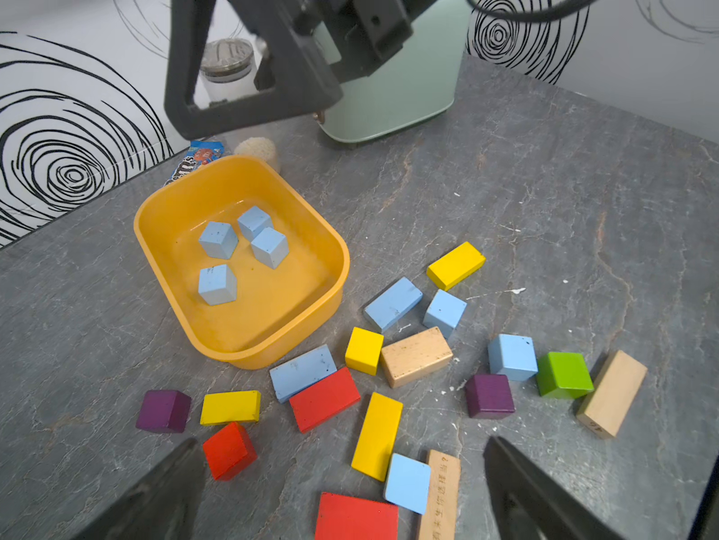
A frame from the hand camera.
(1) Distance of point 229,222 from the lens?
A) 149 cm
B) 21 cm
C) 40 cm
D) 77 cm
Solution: C) 40 cm
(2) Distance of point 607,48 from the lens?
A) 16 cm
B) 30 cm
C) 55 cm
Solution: C) 55 cm
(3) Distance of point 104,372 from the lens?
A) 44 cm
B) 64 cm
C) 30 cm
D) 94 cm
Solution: C) 30 cm
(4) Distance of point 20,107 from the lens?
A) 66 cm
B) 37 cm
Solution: B) 37 cm
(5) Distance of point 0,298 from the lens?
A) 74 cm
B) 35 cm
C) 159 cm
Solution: B) 35 cm
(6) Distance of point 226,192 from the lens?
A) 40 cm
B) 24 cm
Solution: A) 40 cm
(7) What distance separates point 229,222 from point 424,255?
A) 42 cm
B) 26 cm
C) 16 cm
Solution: B) 26 cm
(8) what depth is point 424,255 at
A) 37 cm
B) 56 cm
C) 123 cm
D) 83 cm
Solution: A) 37 cm
